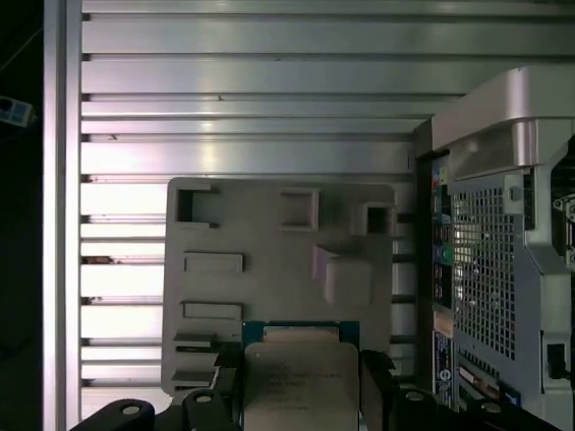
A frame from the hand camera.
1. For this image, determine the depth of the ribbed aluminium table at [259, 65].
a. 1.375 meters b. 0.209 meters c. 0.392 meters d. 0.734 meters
c.
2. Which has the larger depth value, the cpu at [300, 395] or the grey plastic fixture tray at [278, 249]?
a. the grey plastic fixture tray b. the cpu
a.
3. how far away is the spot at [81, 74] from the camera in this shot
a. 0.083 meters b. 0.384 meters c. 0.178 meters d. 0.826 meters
b.
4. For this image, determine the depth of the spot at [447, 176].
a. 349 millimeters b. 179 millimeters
a.
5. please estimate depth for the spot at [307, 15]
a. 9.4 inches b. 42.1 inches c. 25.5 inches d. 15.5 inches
d.
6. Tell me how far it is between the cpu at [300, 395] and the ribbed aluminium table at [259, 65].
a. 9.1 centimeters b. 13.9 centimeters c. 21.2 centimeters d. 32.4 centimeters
d.
